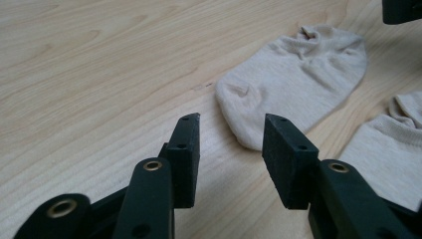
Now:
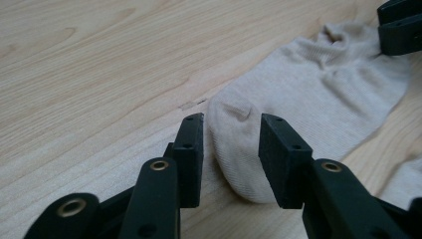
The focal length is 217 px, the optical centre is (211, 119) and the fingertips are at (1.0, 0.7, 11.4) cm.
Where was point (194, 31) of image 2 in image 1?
[198, 32]
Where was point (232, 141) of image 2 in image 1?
[236, 110]
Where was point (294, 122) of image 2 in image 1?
[282, 96]
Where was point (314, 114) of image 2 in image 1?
[296, 91]
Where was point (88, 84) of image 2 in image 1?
[115, 73]
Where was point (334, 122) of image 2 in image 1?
[312, 97]
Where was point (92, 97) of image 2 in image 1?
[120, 82]
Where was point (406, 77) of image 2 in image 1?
[364, 64]
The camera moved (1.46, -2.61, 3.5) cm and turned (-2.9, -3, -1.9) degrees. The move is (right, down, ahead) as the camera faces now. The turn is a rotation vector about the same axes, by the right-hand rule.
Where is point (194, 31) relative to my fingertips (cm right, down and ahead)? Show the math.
Same point in image 1: (198, 32)
Lens distortion: small
Without the rotation = (198, 32) rotated by (2.9, 3, 1.9) degrees = (212, 19)
Parallax in x = 212 - 194 = 18 px
Pixels from centre = 212 - 211 = 1 px
Depth = (focal length * move right - pixels from centre * move ahead) / parallax = (217 * 1.46 - 1 * 3.5) / 18 = (316.82 - 3.5) / 18 = 313.32 / 18 = 17.4 cm
Right of the camera = (x - centre x) * depth / focal length = (194 - 211) * 17.4 / 217 = -1.4 cm
Down from the camera = (y - centre y) * depth / focal length = (31 - 119) * 17.4 / 217 = -7.1 cm
Offset = (right, down, depth) - fingertips = (-1.4, -7.1, 17.4) - (1.0, 0.7, 11.4) = (-2.4, -7.8, 6.0) cm
Would the fingertips close on that exact spot? no
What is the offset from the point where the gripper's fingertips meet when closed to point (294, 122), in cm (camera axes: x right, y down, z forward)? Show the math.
Same point in image 1: (282, 96)
Lens distortion: small
Without the rotation = (282, 96) rotated by (2.9, 3, 1.9) degrees = (296, 87)
Parallax in y = 87 - 122 = -35 px
Pixels from centre = 87 - 119 = -32 px
Depth = (focal length * move down - pixels from centre * move ahead) / parallax = (217 * (-2.61) - (-32) * 3.5) / (-35) = (-566.37 - (-112)) / (-35) = -454.37 / (-35) = 13.0 cm
Right of the camera = (x - centre x) * depth / focal length = (294 - 211) * 13.0 / 217 = 5.0 cm
Down from the camera = (y - centre y) * depth / focal length = (122 - 119) * 13.0 / 217 = 0.2 cm
Offset = (right, down, depth) - fingertips = (5.0, 0.2, 13.0) - (1.0, 0.7, 11.4) = (4.0, -0.5, 1.6) cm
Would the fingertips close on that exact spot? no
